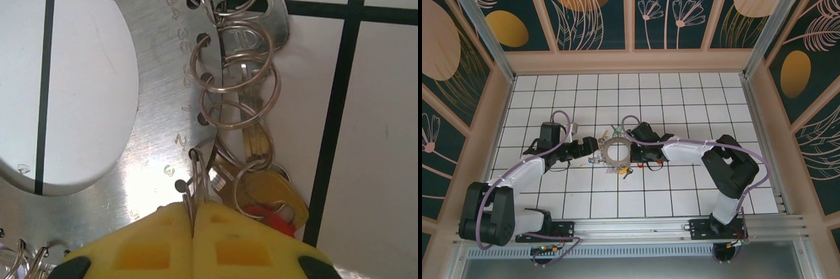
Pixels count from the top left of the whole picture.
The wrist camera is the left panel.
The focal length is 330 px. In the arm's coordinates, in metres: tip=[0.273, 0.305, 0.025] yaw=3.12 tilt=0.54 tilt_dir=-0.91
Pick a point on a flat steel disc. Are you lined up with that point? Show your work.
Flat steel disc: pixel (143, 137)
Going straight down, the gripper lands at: (204, 207)
Gap right in the picture ≈ -0.021 m
Gap up in the picture ≈ 0.021 m
Picture right, in the arm's axes = (cos(yaw), sin(yaw)) = (cos(3.12), sin(3.12)) = (-1.000, 0.022)
Picture up, in the arm's axes = (-sin(yaw), cos(yaw)) = (-0.022, -1.000)
Move = gap right · picture right + gap up · picture up = -0.021 · (-1.000, 0.022) + 0.021 · (-0.022, -1.000) = (0.021, -0.021) m
New position = tip + move = (0.273, 0.305) + (0.021, -0.021) = (0.294, 0.284) m
Length of the move = √(0.021² + (-0.021)²) = 0.030 m
Lined up (within 0.02 m)? 0.030 ≥ 0.02, so no
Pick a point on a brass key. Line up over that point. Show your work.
Brass key: pixel (262, 188)
Going straight down, the gripper lands at: (204, 207)
Gap right in the picture ≈ 0.017 m
Gap up in the picture ≈ 0.007 m
Picture right, in the arm's axes = (cos(yaw), sin(yaw)) = (cos(3.12), sin(3.12)) = (-1.000, 0.022)
Picture up, in the arm's axes = (-sin(yaw), cos(yaw)) = (-0.022, -1.000)
Move = gap right · picture right + gap up · picture up = 0.017 · (-1.000, 0.022) + 0.007 · (-0.022, -1.000) = (-0.017, -0.007) m
New position = tip + move = (0.273, 0.305) + (-0.017, -0.007) = (0.256, 0.298) m
Length of the move = √((-0.017)² + (-0.007)²) = 0.018 m
Lined up already (within 0.02 m)? 0.018 < 0.02, so yes
